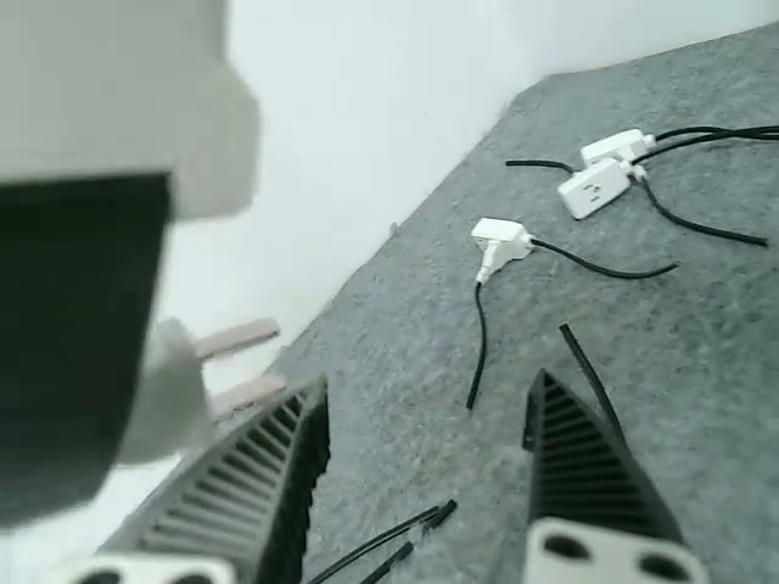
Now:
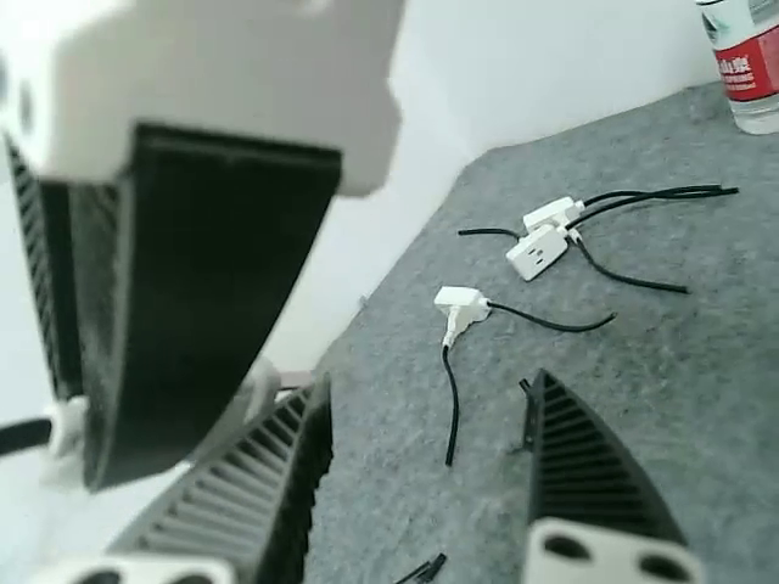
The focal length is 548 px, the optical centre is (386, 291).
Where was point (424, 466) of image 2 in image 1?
[442, 407]
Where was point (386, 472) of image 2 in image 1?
[401, 408]
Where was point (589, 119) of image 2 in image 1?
[668, 47]
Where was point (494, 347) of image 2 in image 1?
[533, 288]
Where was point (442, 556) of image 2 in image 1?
[452, 503]
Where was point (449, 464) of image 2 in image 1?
[470, 407]
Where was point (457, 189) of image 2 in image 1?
[508, 117]
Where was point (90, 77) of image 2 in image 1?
out of view
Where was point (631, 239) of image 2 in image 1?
[704, 181]
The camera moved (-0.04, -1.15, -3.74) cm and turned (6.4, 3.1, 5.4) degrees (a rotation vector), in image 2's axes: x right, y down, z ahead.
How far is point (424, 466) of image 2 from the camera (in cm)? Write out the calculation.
Same point in image 1: (442, 407)
Lens distortion: small
Corrected for the turn = (442, 407) rotated by (-6.4, -3.1, -5.4) degrees = (427, 467)
Parallax in x = 427 - 424 = 3 px, too small to triangulate
Estimated depth ~ 40.7 cm
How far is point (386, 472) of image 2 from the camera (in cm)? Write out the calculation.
Same point in image 1: (401, 408)
Lens distortion: small
Corrected for the turn = (401, 408) rotated by (-6.4, -3.1, -5.4) degrees = (386, 473)
Parallax in y = 473 - 472 = 1 px, too small to triangulate
Estimated depth ~ 42.5 cm
